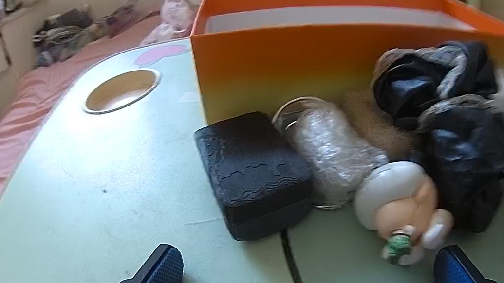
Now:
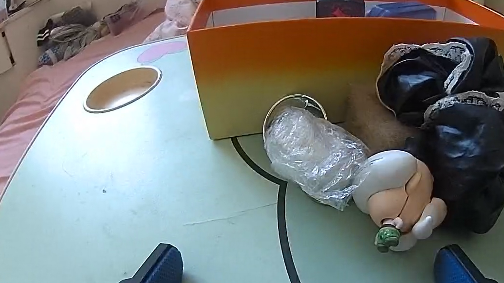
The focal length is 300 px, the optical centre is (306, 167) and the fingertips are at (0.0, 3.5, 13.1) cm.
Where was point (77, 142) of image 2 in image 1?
[76, 143]
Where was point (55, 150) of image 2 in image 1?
[53, 150]
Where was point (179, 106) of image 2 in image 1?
[179, 109]
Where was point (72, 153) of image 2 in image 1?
[71, 154]
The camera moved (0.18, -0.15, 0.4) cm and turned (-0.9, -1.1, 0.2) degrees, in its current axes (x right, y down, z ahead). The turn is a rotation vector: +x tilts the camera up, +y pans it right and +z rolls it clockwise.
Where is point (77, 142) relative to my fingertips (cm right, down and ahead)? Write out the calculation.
Match in image 1: (76, 143)
Lens distortion: too large to triangulate
Depth ≈ 17.4 cm
Right of the camera ≈ -17.0 cm
Down from the camera ≈ -1.9 cm
Offset = (right, down, depth) − fingertips = (-17.0, -1.9, 17.4) − (0.0, 3.5, 13.1) = (-17.0, -5.4, 4.3) cm
Between the fingers? no
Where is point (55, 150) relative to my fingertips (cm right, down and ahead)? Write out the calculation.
Match in image 1: (53, 150)
Lens distortion: too large to triangulate
Depth ≈ 16.8 cm
Right of the camera ≈ -19.1 cm
Down from the camera ≈ -1.4 cm
Offset = (right, down, depth) − fingertips = (-19.1, -1.4, 16.8) − (0.0, 3.5, 13.1) = (-19.1, -4.9, 3.7) cm
Between the fingers? no
